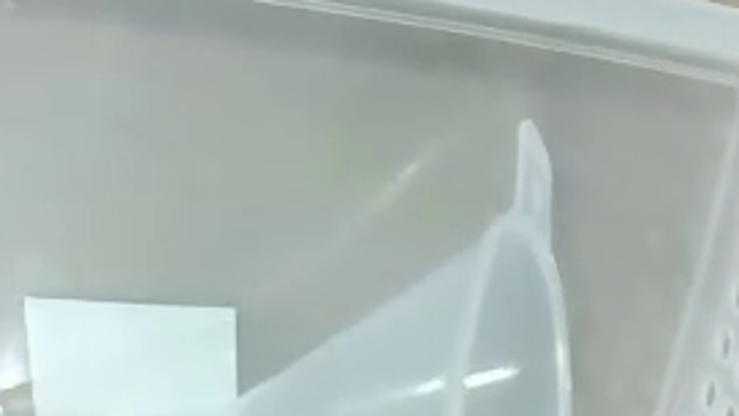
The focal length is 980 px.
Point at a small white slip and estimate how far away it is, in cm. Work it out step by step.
Location: (131, 352)
Edge pixels: (28, 360), (235, 360)
Apparent size = 235 - 28 = 207 px
Real size ≈ 5.1 cm
Distance from the camera = focal length * real size / apparent size = 980 * 5.1 / 207 = 24.1 cm
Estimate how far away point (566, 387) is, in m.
0.220
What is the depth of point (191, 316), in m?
0.223
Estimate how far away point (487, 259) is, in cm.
20.9
